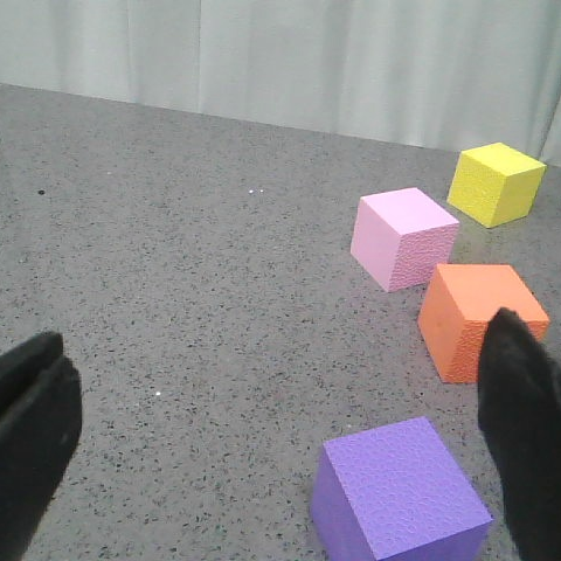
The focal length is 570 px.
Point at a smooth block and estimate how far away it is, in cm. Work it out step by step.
Location: (394, 499)
Edge pixels: (314, 489), (472, 489)
Size in the image = 472 - 314 = 158 px
True size ≈ 7.8 cm
Distance from the camera = focal length × true size / size in the image = 570 × 7.8 / 158 = 28.1 cm
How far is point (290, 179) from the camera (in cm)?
63.2
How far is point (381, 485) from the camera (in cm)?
26.8
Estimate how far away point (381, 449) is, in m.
0.284
